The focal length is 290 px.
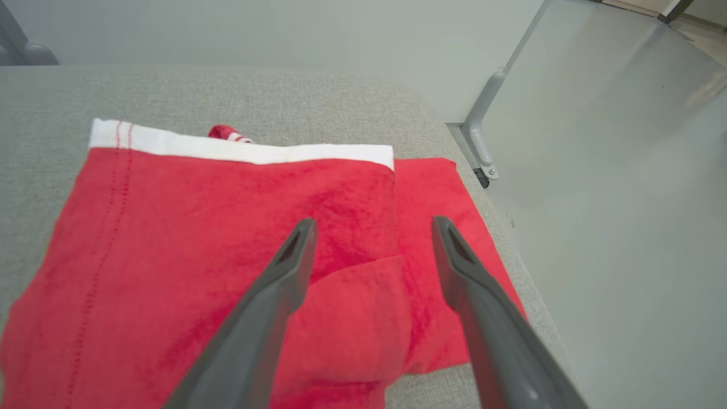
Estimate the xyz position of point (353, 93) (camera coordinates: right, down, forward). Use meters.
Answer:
(-0.012, -0.133, 0.345)

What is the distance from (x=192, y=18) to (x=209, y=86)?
32.7 cm

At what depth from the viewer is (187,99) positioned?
26.8 cm

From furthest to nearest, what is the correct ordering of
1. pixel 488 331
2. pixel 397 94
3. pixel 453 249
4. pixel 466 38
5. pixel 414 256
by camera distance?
1. pixel 466 38
2. pixel 397 94
3. pixel 414 256
4. pixel 453 249
5. pixel 488 331

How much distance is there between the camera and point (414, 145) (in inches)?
12.04

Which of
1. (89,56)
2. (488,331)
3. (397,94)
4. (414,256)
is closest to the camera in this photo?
(488,331)

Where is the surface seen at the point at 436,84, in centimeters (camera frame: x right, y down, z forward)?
(18.9, -30.7, 73.8)

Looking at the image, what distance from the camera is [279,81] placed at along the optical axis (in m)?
0.324

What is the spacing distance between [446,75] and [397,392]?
72.8cm

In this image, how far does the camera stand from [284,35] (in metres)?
0.554

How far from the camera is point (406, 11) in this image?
568 millimetres

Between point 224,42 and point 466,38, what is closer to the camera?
point 224,42

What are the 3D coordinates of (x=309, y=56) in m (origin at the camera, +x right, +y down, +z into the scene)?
(-0.113, -0.310, 0.601)

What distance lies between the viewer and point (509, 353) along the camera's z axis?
61 mm

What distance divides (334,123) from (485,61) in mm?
600

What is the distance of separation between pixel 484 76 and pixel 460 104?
93mm

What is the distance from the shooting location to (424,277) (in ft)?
0.627

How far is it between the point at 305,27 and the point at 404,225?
1.686 ft

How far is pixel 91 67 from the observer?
0.278 meters

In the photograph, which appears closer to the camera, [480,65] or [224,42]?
[224,42]

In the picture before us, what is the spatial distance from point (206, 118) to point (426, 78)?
59.7 centimetres

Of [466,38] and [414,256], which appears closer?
[414,256]

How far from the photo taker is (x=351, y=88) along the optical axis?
0.352 metres
